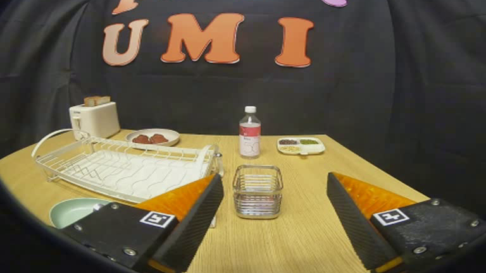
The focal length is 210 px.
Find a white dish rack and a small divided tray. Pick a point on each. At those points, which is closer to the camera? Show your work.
White dish rack: pixel (127, 167), depth ≈ 41.9 cm
Small divided tray: pixel (301, 145), depth ≈ 68.4 cm
Compare the depths: 41.9 < 68.4
Closer: white dish rack
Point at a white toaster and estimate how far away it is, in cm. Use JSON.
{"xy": [95, 118], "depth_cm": 54.7}
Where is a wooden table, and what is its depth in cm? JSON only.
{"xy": [301, 243], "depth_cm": 23.9}
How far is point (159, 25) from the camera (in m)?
0.780
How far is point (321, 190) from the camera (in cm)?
40.7
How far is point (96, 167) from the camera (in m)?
0.375
